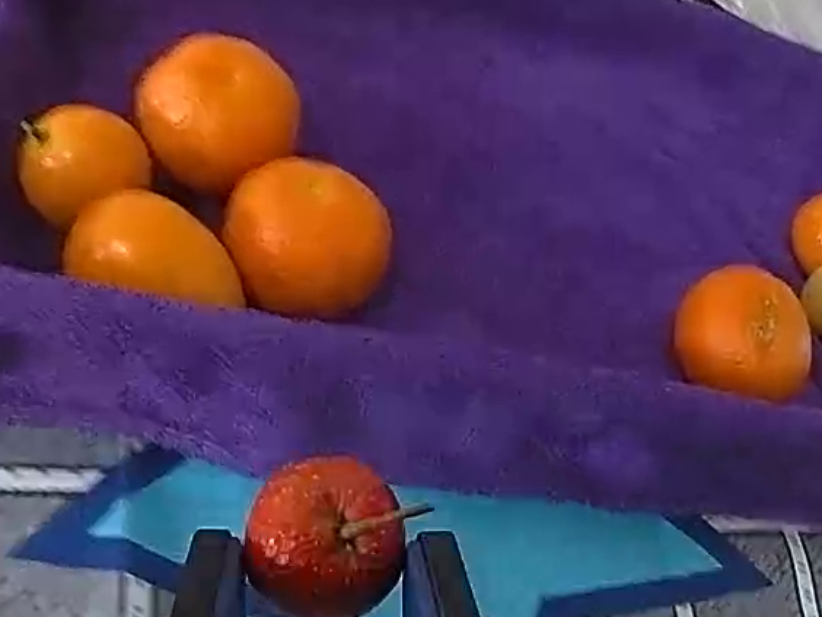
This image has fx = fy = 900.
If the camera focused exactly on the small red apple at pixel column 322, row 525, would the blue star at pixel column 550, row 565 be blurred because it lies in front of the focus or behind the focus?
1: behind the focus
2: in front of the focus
1
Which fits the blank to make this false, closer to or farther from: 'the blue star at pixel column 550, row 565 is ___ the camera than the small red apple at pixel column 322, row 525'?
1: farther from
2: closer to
2
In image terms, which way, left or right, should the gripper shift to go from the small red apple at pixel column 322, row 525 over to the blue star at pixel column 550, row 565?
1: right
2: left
1
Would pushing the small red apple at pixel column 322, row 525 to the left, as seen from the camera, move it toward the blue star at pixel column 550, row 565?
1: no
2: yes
1
